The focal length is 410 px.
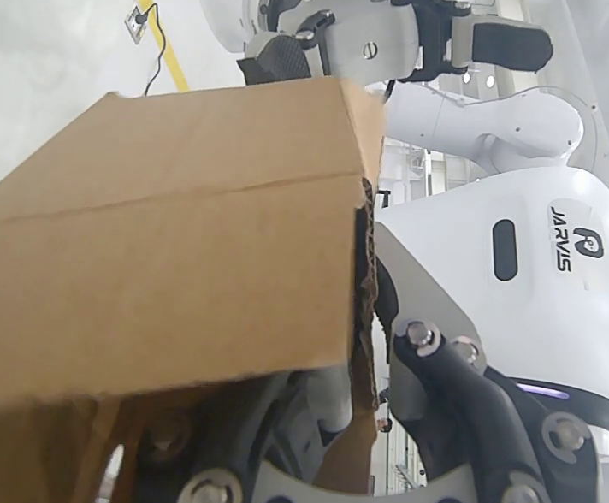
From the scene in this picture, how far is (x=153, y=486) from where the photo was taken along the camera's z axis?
2.75 inches

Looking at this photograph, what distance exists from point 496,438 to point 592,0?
229.56 inches

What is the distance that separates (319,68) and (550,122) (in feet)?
1.487

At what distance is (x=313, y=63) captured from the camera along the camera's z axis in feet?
0.577

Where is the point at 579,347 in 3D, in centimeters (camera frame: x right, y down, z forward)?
(25.1, 9.0, 34.4)

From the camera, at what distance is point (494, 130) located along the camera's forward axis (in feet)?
1.712

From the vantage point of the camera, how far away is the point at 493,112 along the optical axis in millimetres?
519

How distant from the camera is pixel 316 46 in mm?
176

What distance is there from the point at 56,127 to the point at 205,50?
2.204 m

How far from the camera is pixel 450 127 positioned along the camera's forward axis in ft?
1.759

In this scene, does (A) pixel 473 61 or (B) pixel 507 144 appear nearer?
(A) pixel 473 61

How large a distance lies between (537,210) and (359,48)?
11.23 inches

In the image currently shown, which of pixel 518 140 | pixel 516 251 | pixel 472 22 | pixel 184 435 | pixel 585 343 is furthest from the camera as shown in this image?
pixel 518 140

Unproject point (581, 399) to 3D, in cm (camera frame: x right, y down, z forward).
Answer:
(25.6, 13.9, 34.9)

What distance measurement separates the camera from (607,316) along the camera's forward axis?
34.4 centimetres

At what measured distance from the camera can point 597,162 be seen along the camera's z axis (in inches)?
152.97

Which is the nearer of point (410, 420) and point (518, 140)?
point (410, 420)
